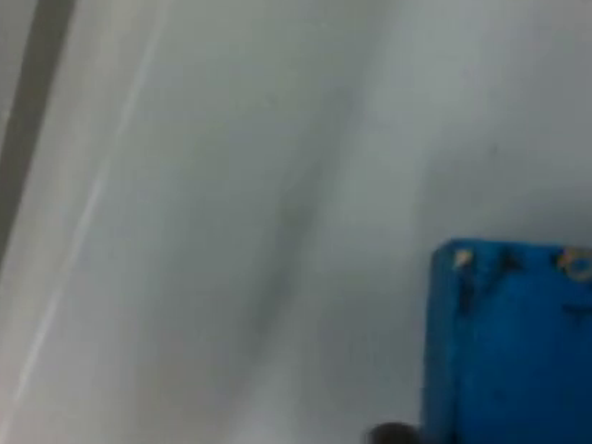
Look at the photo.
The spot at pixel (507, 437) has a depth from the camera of 3.8 inches.
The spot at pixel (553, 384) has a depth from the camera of 3.8 inches.
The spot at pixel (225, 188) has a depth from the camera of 6.1 inches.
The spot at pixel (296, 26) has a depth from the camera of 6.2 inches.
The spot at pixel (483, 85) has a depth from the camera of 6.1 inches.
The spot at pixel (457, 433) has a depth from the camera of 3.9 inches.
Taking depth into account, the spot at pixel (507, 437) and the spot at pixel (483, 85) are 3.0 inches apart.
